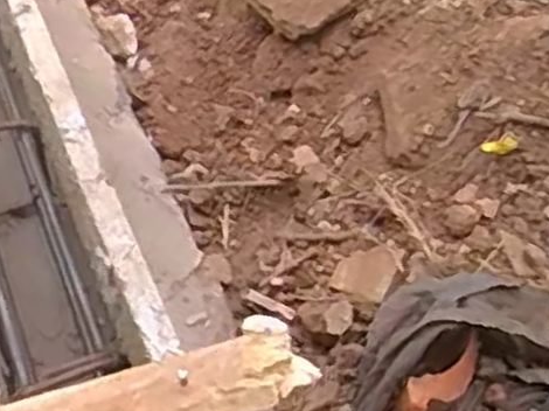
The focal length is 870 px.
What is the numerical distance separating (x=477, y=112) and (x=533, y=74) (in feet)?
0.156

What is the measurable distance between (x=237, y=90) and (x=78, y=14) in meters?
0.185

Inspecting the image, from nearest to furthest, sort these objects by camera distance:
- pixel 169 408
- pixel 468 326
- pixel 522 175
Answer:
pixel 169 408 < pixel 468 326 < pixel 522 175

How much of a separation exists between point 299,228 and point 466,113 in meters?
0.164

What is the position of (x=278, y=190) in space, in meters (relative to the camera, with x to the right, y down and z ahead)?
(0.003, -0.013, 0.738)

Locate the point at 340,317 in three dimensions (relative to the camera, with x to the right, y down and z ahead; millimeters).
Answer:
(46, 77, 618)

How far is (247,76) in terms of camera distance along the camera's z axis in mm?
811

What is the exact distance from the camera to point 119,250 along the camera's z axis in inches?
18.20

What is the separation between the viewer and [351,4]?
2.412 feet

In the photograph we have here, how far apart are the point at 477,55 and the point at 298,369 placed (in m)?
0.336

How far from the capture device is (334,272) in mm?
667

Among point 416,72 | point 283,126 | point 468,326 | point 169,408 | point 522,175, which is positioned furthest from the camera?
point 283,126

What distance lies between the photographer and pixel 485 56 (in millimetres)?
655

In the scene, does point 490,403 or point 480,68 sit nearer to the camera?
point 490,403

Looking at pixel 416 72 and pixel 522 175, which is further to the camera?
pixel 416 72

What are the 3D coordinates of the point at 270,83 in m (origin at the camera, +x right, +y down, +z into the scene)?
(-0.004, -0.111, 0.791)

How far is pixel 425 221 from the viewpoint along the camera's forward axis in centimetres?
63.8

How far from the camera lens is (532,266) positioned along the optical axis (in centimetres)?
59.2

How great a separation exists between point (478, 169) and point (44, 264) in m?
0.327

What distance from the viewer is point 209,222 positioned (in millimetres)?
765

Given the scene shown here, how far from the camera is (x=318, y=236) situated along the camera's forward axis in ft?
2.297

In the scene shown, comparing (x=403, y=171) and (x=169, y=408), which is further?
(x=403, y=171)

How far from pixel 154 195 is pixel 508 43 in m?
0.297
